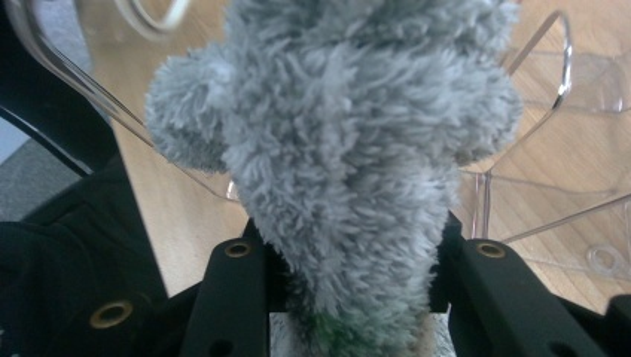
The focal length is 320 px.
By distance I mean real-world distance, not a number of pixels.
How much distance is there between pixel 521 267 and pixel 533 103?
185mm

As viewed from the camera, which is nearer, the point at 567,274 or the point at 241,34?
the point at 241,34

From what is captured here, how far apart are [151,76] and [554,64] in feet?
0.943

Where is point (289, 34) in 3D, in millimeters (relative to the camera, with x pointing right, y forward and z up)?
(-5, 58, 26)

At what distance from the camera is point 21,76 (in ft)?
1.029

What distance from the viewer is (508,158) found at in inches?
7.74

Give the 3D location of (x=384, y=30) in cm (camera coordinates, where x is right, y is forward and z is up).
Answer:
(1.2, 5.7, 2.6)

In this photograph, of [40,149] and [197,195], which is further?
[40,149]

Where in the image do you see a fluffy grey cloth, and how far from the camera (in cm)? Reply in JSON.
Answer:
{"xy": [334, 149], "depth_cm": 6.2}

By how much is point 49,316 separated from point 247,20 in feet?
0.907

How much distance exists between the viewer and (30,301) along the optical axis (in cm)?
22.7

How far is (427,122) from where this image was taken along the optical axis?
60mm

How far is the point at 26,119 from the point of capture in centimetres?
36.2

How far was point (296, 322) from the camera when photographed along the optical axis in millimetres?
79

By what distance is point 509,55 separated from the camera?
8.69 inches

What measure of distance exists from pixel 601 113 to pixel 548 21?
7.7 cm

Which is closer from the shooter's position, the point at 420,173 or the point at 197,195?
the point at 420,173

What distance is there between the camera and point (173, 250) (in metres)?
0.197
